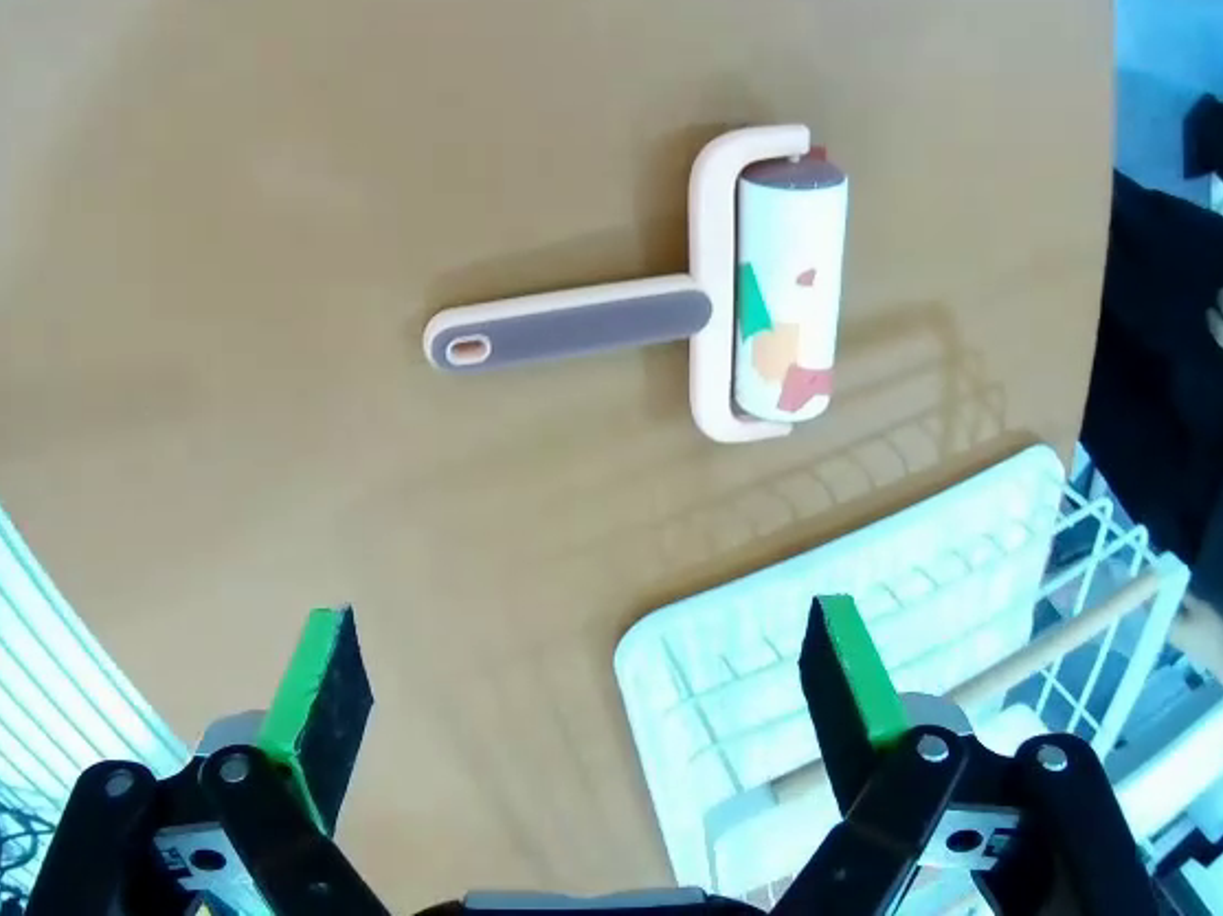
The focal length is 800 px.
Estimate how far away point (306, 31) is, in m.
0.24
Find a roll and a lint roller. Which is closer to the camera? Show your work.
Roll: pixel (789, 196), depth ≈ 27.6 cm
Lint roller: pixel (756, 302), depth ≈ 30.5 cm
Comparison: 27.6 < 30.5
Answer: roll
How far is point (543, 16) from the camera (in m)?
0.26
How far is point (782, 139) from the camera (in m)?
0.29
